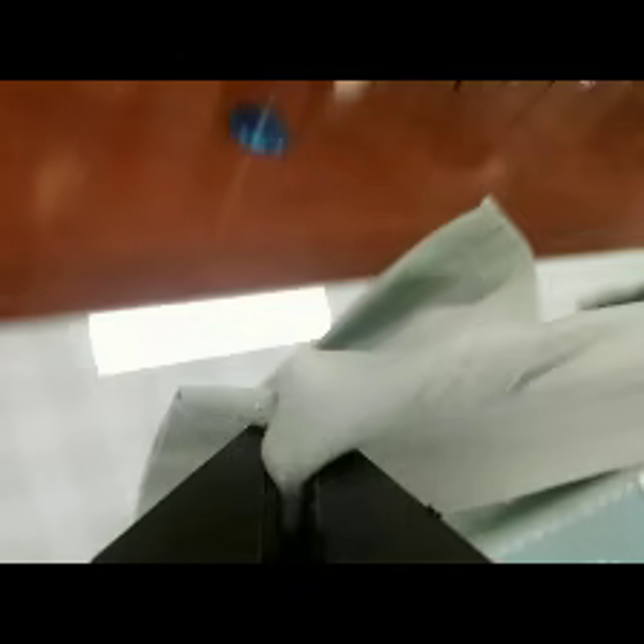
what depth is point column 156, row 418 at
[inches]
28.4 inches or so.
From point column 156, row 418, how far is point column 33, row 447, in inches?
Approximately 5.0 inches.
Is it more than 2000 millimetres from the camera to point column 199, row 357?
No.
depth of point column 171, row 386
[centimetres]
The camera is 75.2 centimetres from point column 171, row 386.
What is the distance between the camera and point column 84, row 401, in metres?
Looks like 0.697 metres.
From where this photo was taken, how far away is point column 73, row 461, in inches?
That's 25.8 inches.
